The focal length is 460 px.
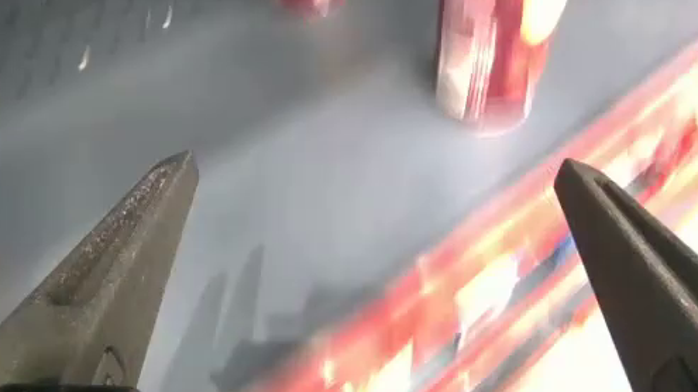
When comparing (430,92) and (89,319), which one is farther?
(430,92)

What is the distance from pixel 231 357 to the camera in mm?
227

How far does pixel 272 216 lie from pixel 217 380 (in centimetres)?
9.5

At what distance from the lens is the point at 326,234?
0.869 feet

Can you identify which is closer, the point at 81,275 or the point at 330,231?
the point at 81,275

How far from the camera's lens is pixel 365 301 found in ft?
0.791

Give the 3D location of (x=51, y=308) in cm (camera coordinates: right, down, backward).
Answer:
(-4.8, 1.8, -7.4)

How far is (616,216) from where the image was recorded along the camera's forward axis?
0.099 metres

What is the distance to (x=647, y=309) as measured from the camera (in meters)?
0.088

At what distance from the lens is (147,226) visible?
3.65 inches

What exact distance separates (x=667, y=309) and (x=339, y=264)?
18.3 cm

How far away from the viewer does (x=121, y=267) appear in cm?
8.3

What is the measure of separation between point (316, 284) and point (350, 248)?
0.028 metres

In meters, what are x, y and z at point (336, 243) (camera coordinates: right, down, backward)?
(-0.007, 0.027, -0.262)

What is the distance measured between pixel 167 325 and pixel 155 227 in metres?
0.163

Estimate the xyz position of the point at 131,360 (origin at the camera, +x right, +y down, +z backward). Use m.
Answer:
(-0.041, 0.031, -0.087)

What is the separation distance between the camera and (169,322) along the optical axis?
0.238 metres

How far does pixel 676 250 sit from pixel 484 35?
204 mm

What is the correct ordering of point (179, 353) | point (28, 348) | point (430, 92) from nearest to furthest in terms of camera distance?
point (28, 348) → point (179, 353) → point (430, 92)

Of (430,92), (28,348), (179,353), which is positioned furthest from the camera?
(430,92)

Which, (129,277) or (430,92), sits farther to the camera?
(430,92)

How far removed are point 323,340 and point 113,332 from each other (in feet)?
0.530

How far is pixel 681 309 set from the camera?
79 millimetres
